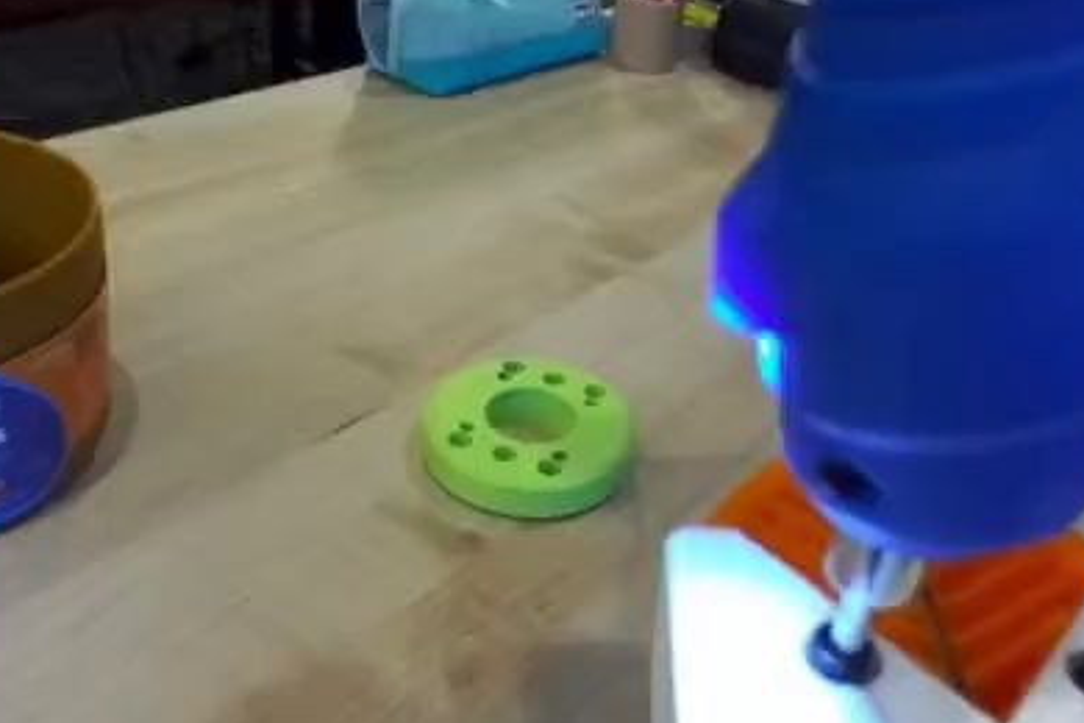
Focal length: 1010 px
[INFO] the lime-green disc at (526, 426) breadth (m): 0.087
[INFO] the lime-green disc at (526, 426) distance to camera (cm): 44.5
